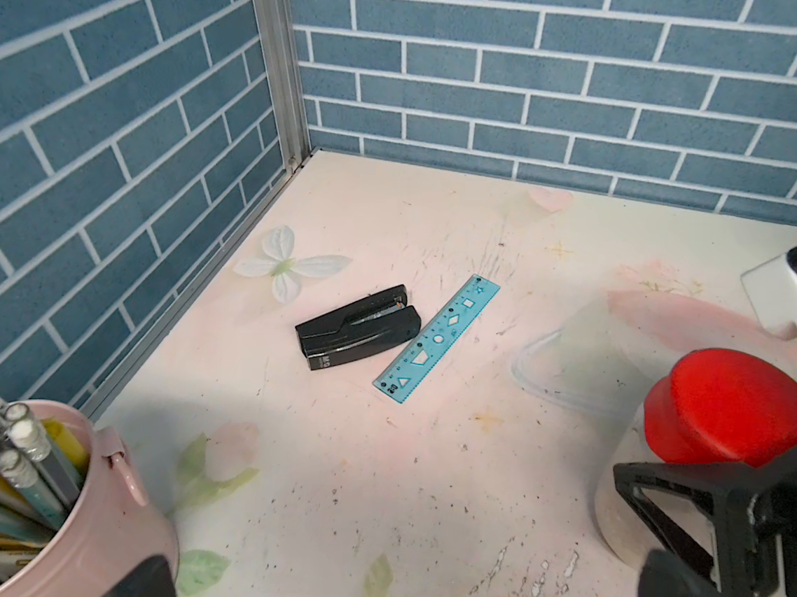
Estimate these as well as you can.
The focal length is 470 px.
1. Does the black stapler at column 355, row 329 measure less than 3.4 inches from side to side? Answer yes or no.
Yes.
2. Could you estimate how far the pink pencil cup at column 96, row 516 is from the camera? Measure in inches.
8.6 inches.
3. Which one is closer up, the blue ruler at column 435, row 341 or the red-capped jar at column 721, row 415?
The red-capped jar.
